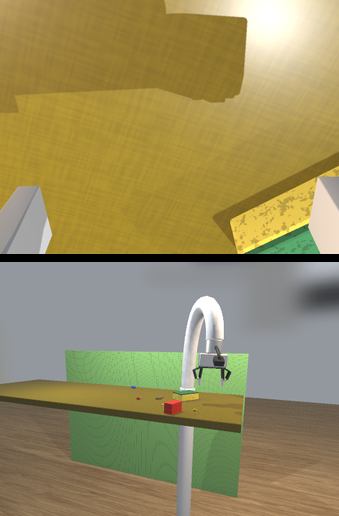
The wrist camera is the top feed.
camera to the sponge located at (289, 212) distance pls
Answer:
Approx. 21.1 centimetres
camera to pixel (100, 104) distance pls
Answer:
Approx. 19.4 centimetres
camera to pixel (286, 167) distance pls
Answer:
Approx. 21.8 centimetres
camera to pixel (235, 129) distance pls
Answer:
Approx. 20.4 centimetres
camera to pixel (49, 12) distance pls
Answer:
Approx. 17.1 centimetres
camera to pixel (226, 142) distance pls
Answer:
Approx. 20.8 centimetres
